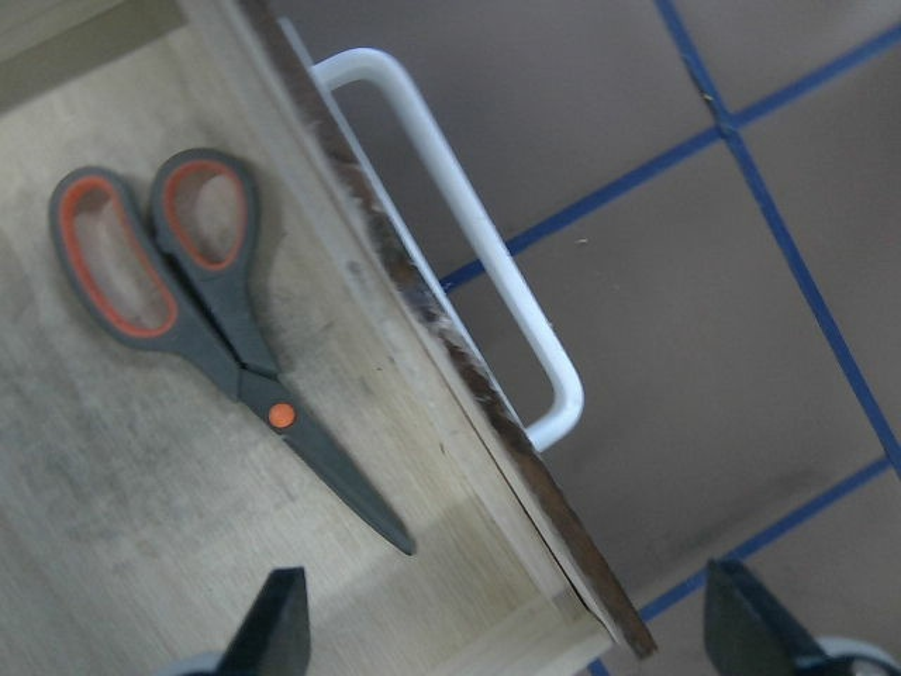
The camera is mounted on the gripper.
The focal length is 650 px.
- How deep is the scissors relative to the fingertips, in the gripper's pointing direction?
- ~0.099 m
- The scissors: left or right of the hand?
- left
